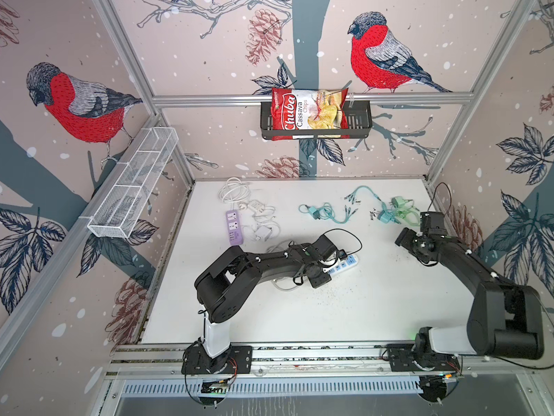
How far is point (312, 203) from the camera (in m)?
1.14
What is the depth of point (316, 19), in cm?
81.1
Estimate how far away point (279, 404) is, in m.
0.68
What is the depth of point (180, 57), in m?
0.88
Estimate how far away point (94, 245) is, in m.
0.71
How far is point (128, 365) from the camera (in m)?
0.74
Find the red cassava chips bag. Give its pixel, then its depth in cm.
(291, 109), 90.7 cm
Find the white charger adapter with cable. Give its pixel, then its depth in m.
(266, 227), 1.034 m
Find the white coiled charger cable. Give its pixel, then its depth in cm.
(238, 191), 118.7 cm
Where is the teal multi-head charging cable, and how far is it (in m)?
(351, 197), 1.163 m
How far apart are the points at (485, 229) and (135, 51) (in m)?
1.37
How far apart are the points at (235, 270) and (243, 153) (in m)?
0.74
